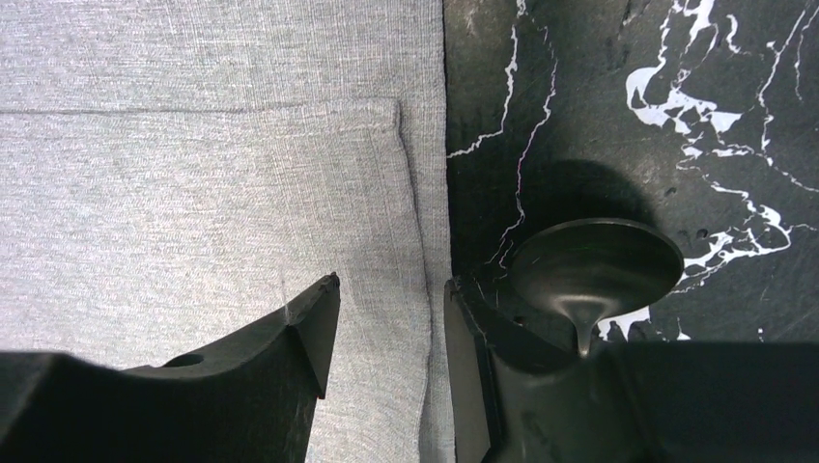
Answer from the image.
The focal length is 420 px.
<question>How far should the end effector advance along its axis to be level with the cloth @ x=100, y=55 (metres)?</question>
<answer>0.070 m</answer>
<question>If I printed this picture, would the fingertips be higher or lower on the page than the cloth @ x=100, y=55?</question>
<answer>lower</answer>
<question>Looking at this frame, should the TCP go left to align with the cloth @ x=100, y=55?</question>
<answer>yes</answer>
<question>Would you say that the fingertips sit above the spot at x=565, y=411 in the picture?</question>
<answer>yes</answer>
